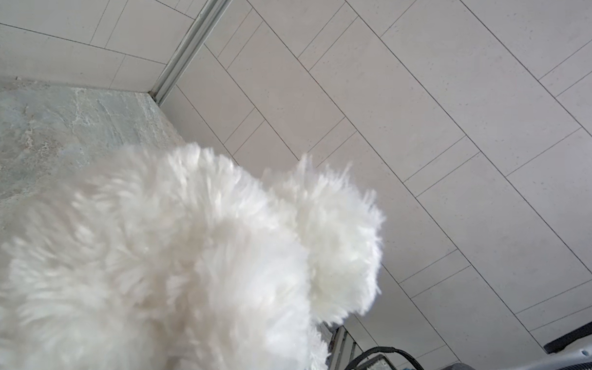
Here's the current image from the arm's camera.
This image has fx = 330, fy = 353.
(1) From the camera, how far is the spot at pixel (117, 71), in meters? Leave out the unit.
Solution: 0.676
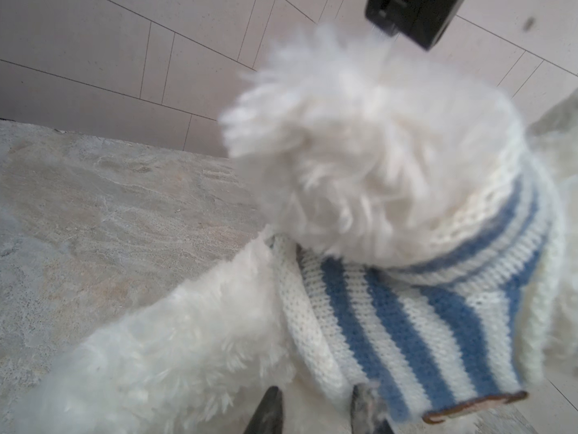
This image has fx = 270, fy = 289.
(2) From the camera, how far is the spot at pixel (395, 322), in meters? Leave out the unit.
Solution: 0.075
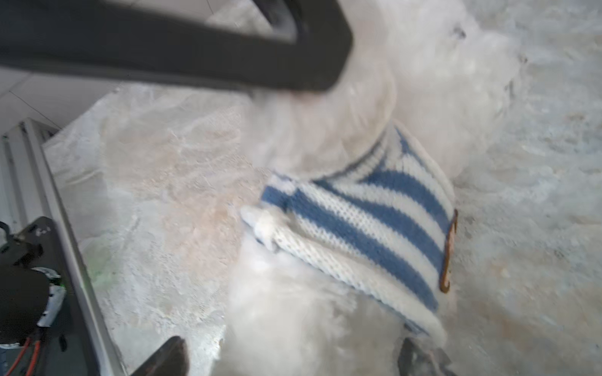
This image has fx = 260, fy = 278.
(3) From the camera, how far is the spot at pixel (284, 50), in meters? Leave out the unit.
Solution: 0.060
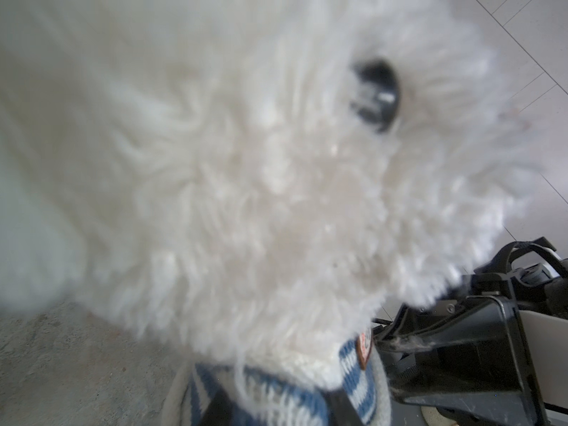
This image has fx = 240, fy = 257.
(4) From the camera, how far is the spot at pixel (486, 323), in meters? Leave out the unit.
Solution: 0.144
